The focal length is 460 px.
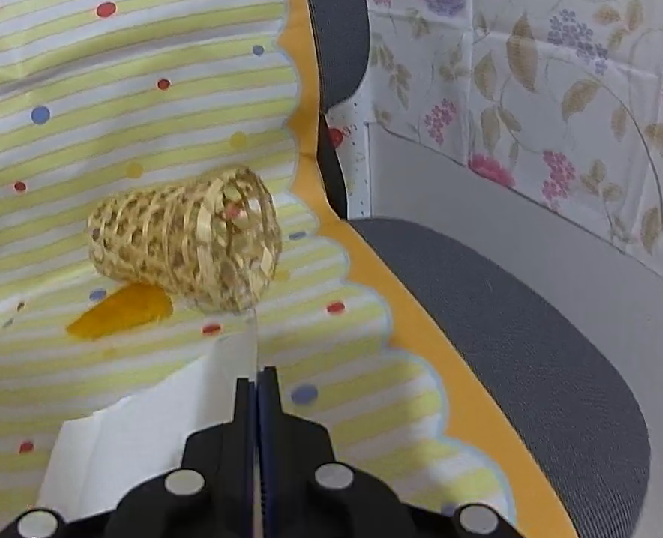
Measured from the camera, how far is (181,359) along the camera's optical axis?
27.2 cm

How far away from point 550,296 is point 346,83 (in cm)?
36.0

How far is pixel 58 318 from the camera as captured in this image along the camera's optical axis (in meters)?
0.309

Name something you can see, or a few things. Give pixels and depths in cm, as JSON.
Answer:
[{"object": "orange peel", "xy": [122, 313], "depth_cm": 30.9}, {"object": "grey chair", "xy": [512, 313], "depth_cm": 27.6}, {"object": "striped cloth", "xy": [40, 73], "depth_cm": 27.7}, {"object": "woven basket", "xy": [190, 238], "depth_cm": 27.0}]

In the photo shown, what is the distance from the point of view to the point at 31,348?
10.94 inches

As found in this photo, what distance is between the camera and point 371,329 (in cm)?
28.1

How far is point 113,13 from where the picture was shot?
284 millimetres

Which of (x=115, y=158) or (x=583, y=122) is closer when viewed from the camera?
(x=115, y=158)

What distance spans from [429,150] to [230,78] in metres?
0.368

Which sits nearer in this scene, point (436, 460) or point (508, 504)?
point (508, 504)

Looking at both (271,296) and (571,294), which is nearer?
(271,296)

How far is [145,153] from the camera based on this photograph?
344mm

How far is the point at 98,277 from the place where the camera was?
1.164ft

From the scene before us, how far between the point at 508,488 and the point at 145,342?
235mm

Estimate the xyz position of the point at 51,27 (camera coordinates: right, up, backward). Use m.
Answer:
(-0.203, 0.189, -0.269)

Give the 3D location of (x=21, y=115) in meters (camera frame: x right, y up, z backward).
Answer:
(-0.231, 0.122, -0.281)

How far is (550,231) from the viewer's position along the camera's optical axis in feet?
1.652

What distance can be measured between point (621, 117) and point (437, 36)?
0.260 meters
